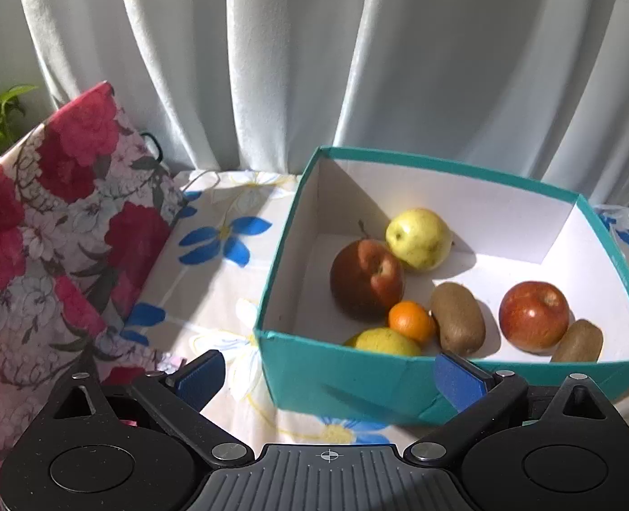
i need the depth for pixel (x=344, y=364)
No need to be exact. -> 16 centimetres.
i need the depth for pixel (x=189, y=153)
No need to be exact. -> 45 centimetres.
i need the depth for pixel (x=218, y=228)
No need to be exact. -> 39 centimetres.
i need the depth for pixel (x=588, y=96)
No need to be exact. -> 33 centimetres.
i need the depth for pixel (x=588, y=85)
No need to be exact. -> 32 centimetres.
